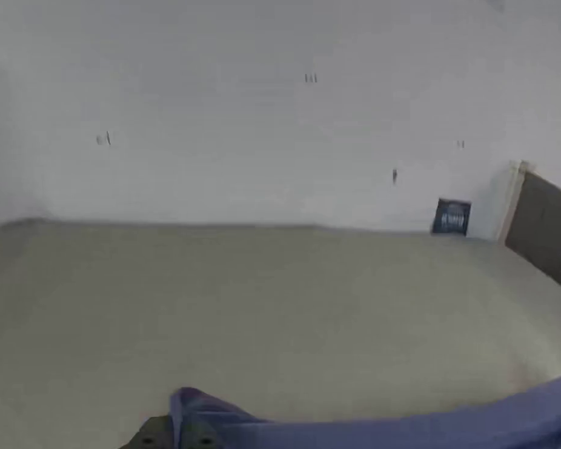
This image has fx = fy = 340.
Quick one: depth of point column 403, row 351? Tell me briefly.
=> Roughly 64.8 cm from the viewpoint.
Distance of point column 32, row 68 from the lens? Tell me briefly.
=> That's 82.4 cm.
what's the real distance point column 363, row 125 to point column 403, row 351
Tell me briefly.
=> 73.6 cm or so.
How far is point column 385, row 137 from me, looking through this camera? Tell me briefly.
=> Roughly 114.6 cm.
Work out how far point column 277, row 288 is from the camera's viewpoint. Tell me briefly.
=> Depth: 79.3 cm.
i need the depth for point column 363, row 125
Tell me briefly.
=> Looks like 111.7 cm.
